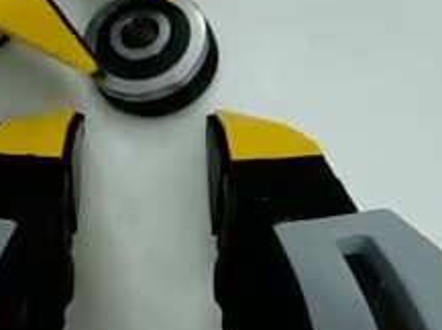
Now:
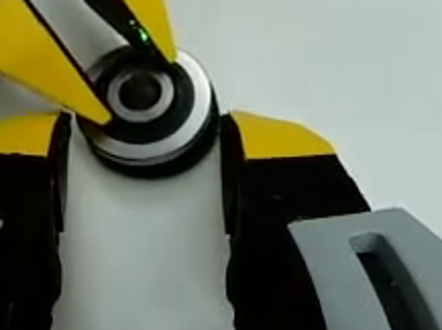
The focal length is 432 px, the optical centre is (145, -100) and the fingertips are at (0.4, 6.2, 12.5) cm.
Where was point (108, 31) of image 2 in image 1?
out of view
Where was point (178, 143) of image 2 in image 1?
[176, 77]
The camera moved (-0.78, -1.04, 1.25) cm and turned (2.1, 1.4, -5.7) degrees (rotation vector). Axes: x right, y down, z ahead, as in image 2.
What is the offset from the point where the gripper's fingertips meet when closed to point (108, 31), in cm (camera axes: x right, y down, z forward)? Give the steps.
Same point in image 1: out of view, so can't triangulate
Depth by eye ≈ 16.3 cm
Right of the camera ≈ -1.4 cm
Down from the camera ≈ 5.1 cm
From the fingertips = (right, down, depth) − fingertips = (-1.4, 5.1, 16.3) − (0.4, 6.2, 12.5) = (-1.8, -1.1, 3.8) cm
Is that point where the fingertips would close? no
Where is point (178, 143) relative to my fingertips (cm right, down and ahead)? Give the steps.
Same point in image 1: (176, 77)
Lens distortion: too large to triangulate
Depth by eye ≈ 10.7 cm
Right of the camera ≈ 0.9 cm
Down from the camera ≈ 6.8 cm
From the fingertips = (right, down, depth) − fingertips = (0.9, 6.8, 10.7) − (0.4, 6.2, 12.5) = (0.5, 0.6, -1.8) cm
Is that point where the fingertips would close? yes
